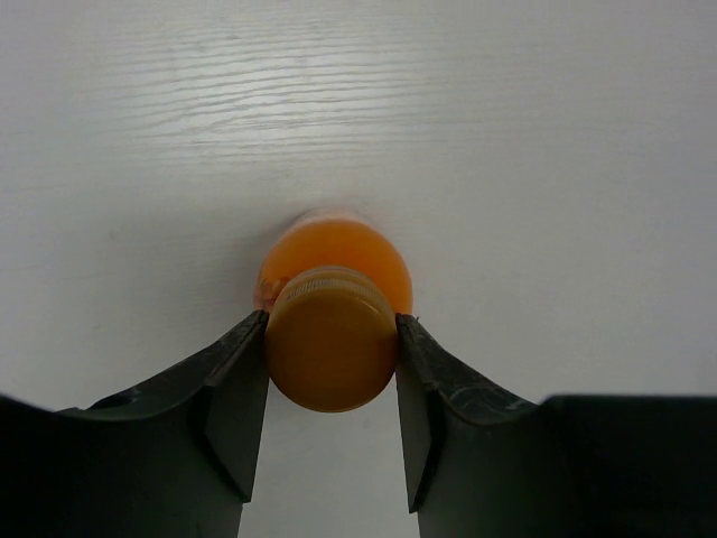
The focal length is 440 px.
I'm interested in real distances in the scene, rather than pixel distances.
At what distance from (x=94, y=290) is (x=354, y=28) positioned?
0.198 metres

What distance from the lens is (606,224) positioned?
0.296 meters

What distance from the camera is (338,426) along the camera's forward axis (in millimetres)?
288

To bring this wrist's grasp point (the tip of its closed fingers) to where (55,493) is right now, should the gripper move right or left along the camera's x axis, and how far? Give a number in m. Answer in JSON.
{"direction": "left", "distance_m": 0.025}

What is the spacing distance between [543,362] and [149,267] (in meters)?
0.267

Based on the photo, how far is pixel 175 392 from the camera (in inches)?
3.12

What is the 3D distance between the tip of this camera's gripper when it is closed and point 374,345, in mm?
28

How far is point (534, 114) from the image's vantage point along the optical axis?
26.5 cm

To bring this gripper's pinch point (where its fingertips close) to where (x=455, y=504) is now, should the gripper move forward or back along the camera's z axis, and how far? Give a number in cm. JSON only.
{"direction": "back", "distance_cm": 8.1}

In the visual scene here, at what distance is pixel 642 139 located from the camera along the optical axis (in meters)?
0.286

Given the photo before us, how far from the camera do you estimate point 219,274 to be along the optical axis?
0.813ft

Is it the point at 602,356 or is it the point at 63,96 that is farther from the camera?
the point at 602,356

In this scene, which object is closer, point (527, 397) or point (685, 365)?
point (527, 397)

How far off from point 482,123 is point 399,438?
0.211 m

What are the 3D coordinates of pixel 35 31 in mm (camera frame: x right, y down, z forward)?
(-146, -112, 202)

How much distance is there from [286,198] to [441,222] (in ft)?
0.313

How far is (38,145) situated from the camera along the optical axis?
8.40 inches

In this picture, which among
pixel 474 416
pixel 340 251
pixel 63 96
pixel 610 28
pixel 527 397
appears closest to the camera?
pixel 474 416

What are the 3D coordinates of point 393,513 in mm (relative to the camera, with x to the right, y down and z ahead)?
(32, 174, 316)

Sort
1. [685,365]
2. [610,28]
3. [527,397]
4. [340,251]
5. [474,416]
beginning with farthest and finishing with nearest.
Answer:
[685,365], [527,397], [610,28], [340,251], [474,416]

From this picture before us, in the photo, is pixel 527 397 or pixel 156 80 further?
pixel 527 397

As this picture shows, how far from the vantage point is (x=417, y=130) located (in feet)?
0.828

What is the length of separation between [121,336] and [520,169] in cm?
25.6

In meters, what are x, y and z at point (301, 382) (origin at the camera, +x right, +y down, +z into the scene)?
(-0.014, 0.031, 0.126)

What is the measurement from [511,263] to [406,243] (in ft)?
0.246

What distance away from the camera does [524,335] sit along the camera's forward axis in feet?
0.994

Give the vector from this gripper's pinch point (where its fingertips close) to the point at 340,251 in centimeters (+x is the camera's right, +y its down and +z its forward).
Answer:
(0.1, -2.6, 3.0)
